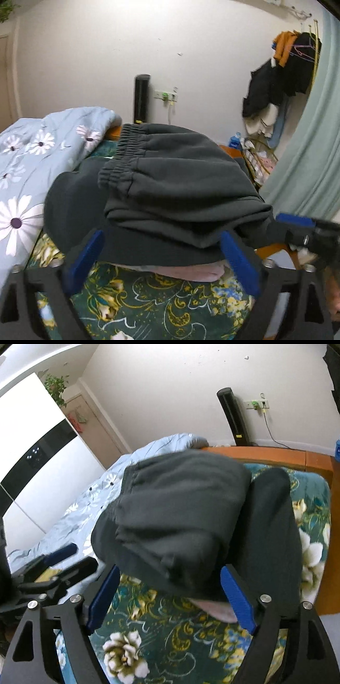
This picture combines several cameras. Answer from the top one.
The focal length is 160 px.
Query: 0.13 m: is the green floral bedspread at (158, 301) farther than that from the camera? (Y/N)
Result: Y
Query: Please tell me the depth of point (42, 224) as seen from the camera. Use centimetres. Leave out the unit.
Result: 31.6
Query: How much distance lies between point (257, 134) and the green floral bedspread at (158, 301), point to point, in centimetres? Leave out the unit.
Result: 172.2
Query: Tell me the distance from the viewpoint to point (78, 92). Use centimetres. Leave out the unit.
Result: 161.8
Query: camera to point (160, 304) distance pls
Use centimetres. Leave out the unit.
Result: 24.0
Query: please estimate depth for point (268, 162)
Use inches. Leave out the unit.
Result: 54.6
